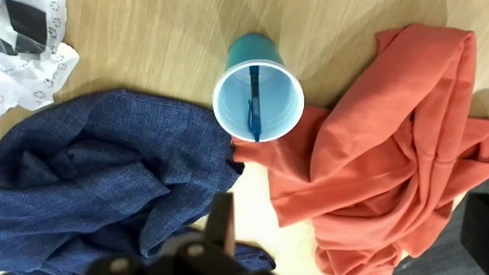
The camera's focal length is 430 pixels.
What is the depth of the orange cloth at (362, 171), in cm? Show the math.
True span ≈ 30.5 cm
Endpoints: (293, 223), (473, 89)
Apparent span = √((473 - 293)² + (223 - 89)²) = 224 px
Depth = focal length · true span / apparent span = 430 · 30.5 / 224 = 58.5 cm
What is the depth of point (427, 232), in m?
0.658
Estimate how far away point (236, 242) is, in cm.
75.5
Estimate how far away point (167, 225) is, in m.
0.639
